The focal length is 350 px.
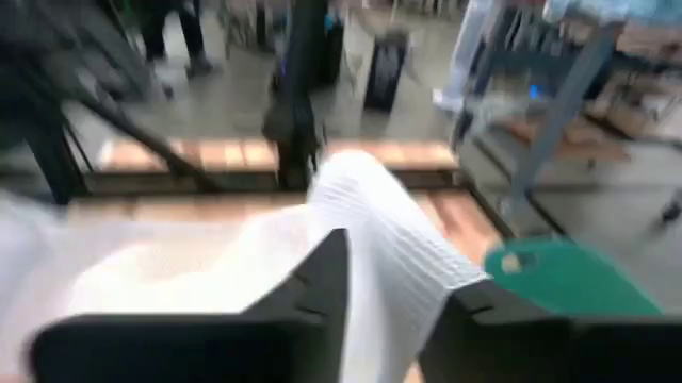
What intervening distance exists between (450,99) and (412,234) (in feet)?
9.88

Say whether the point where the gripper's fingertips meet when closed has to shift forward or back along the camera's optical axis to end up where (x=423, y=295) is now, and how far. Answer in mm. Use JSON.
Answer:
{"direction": "back", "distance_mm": 23}

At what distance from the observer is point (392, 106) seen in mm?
2687

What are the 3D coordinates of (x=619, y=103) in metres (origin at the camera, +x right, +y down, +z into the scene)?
(1.573, -0.479, 1.918)

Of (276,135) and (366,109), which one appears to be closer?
(276,135)

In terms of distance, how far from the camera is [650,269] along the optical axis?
1619mm

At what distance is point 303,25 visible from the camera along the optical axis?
18.72 inches

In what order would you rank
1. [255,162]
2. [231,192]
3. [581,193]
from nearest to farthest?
[231,192]
[255,162]
[581,193]

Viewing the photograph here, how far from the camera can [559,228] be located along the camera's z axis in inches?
70.03

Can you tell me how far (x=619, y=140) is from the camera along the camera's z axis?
1676 mm

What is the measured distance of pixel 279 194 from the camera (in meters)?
0.63

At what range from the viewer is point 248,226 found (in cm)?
55.9

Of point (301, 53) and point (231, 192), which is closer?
point (301, 53)

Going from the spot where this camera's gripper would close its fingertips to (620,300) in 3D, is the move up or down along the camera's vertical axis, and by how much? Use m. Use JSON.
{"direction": "down", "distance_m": 0.119}

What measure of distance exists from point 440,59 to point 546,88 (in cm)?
184.8

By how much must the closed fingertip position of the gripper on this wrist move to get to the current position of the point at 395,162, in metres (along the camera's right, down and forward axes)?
(0.116, -0.079, 0.667)

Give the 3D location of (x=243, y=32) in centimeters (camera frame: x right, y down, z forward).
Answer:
(-87.8, -143.6, 314.8)

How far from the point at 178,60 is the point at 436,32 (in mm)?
3508

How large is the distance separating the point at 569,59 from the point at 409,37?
98.2cm

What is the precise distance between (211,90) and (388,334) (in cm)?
261.4

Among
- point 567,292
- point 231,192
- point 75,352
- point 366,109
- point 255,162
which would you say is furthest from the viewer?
point 366,109

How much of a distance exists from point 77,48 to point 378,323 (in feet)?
0.72

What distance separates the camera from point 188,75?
2.54m

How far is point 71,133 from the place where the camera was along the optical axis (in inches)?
20.15

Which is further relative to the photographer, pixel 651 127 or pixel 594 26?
pixel 651 127

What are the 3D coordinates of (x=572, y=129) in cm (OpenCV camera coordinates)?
(115.4, -29.6, 169.4)

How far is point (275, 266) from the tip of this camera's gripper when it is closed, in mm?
420
